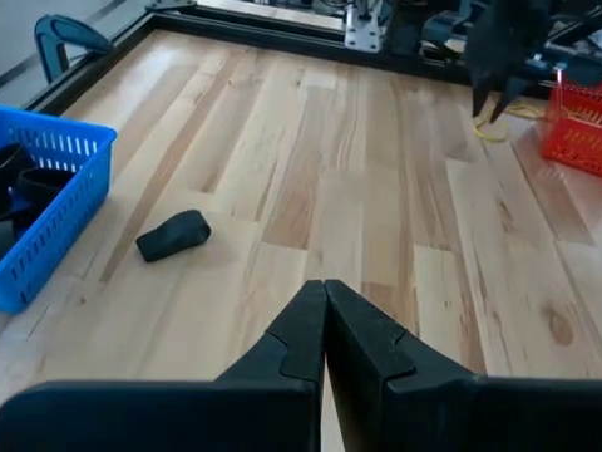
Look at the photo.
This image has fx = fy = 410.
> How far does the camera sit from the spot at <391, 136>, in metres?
0.468
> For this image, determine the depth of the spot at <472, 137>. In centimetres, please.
49.2
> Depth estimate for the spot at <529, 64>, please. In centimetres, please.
40.1
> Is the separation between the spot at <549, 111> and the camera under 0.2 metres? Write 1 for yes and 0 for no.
0
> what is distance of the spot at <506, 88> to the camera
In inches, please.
17.2
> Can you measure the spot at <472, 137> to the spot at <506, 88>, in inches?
2.7
